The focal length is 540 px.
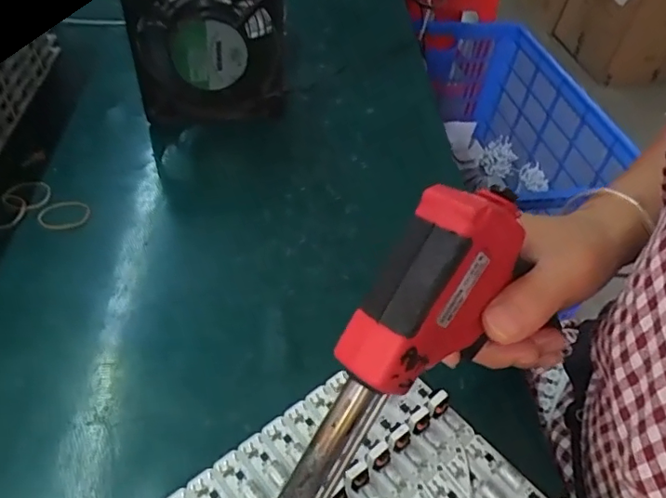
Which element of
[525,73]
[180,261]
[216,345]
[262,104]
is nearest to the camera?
[216,345]

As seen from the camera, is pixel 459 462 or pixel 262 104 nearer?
pixel 459 462

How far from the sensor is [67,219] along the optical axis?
386 millimetres

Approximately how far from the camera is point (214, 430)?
288mm

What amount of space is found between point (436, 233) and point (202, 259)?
216mm

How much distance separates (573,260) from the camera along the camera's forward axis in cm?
24.4

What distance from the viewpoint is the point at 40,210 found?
391 mm

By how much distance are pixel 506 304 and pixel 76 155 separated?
36.2 cm

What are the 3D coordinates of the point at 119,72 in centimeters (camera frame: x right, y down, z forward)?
(-20.6, -17.1, 52.5)

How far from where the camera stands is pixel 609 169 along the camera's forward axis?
109.0 centimetres

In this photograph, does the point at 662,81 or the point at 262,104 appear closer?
the point at 262,104

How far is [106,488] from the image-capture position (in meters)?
0.266

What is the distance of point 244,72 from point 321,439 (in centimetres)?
33.2

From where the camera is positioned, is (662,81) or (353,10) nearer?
(353,10)

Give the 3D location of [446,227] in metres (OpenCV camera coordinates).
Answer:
(0.042, -0.008, 0.202)

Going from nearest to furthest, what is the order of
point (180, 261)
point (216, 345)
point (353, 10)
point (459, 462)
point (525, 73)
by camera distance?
point (459, 462)
point (216, 345)
point (180, 261)
point (353, 10)
point (525, 73)

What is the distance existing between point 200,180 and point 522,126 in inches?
42.50

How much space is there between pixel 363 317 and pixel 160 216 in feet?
0.782

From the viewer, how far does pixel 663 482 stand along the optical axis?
0.666ft

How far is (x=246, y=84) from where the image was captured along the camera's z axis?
1.507ft

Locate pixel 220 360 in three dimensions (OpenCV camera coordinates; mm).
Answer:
(-66, 66, 321)

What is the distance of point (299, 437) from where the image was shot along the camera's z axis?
0.289 m

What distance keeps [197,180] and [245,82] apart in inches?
3.67
